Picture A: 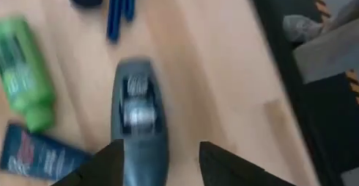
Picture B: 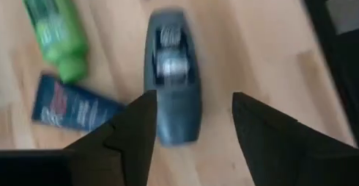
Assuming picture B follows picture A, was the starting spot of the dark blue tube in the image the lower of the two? yes
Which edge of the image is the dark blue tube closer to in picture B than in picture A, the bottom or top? top
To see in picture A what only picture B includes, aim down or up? down
